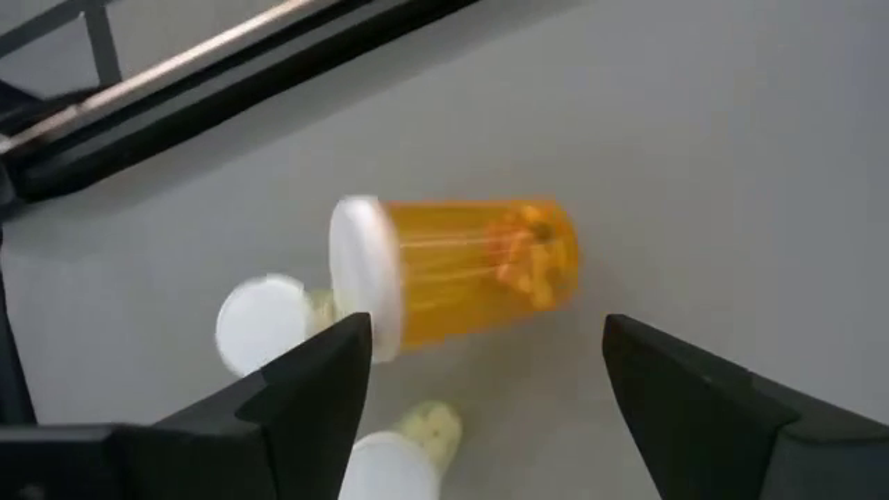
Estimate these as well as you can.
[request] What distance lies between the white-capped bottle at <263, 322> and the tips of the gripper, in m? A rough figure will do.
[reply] 0.06m.
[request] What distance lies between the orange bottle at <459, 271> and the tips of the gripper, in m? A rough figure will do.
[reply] 0.02m.
